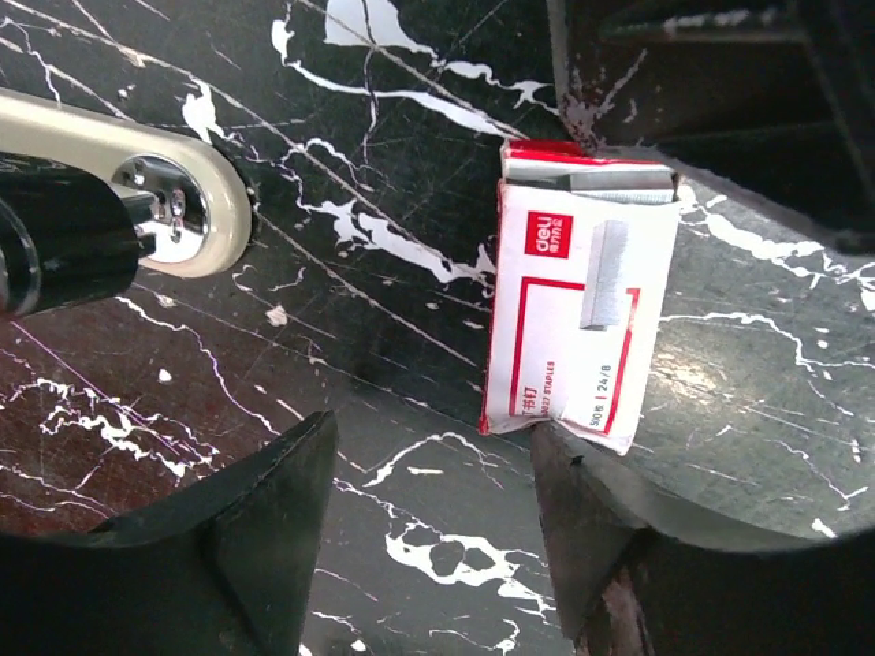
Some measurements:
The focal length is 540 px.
Q: How far should I advance the hand so its fingertips are level with the shiny metal plate @ (x=178, y=205)? A rough figure will do.
A: ~0.03 m
Q: Gripper aimed at the small red-and-white staple box @ (x=588, y=321), within 0.02 m?
A: no
Q: In which lateral direction, left or right, does the shiny metal plate @ (x=178, y=205) sit relative to the gripper?
A: left
